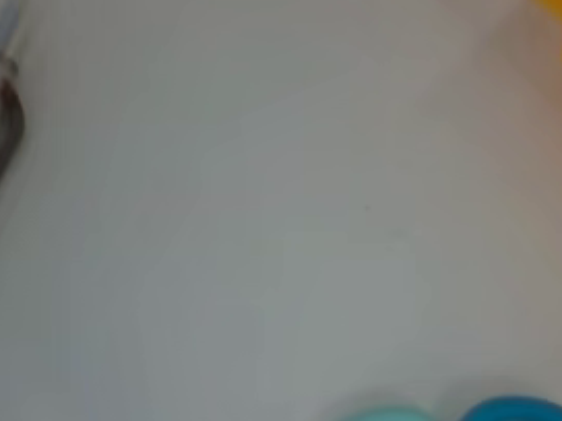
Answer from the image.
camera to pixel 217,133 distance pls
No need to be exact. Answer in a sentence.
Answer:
The z-distance from the camera to pixel 217,133 is 21 centimeters.
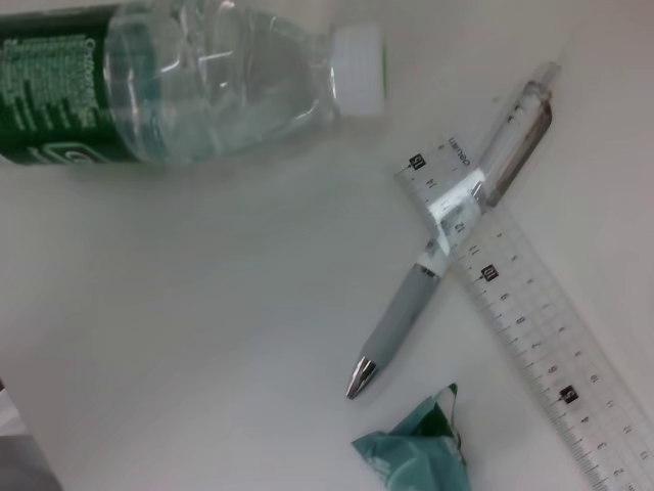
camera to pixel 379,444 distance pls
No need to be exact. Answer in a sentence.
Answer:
The z-distance from the camera to pixel 379,444 is 23 centimeters.
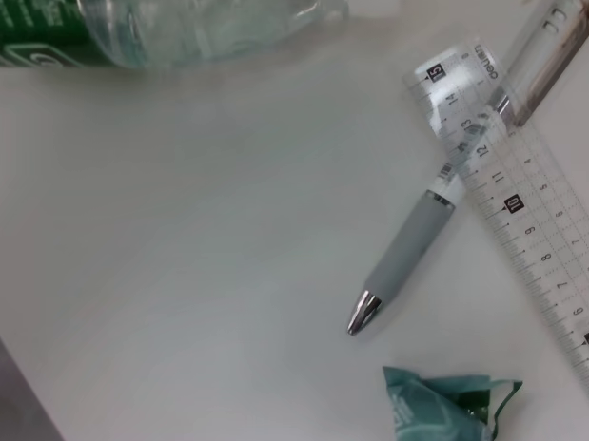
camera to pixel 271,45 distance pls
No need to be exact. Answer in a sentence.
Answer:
The z-distance from the camera to pixel 271,45 is 21 centimeters.
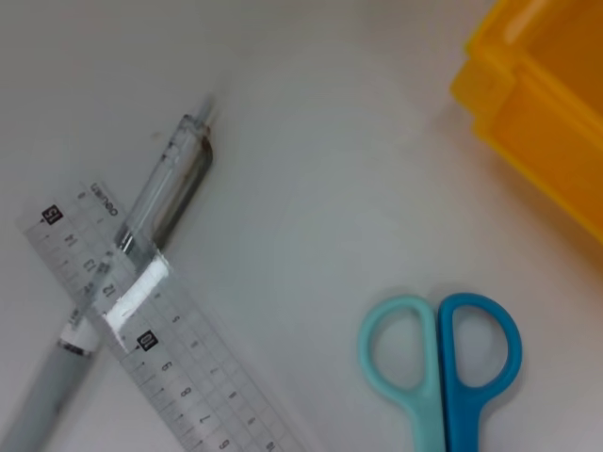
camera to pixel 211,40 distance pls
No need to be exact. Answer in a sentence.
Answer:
The z-distance from the camera to pixel 211,40 is 21 centimeters.
